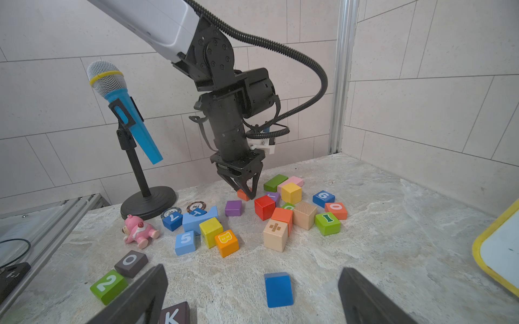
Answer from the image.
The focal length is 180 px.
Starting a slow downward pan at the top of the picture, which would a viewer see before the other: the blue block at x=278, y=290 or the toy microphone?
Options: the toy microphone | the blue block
the toy microphone
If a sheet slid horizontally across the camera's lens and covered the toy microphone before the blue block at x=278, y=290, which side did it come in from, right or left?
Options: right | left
left
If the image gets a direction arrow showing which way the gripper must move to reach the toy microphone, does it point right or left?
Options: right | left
left
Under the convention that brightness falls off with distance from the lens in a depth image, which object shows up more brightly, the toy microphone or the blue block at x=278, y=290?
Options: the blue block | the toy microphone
the blue block
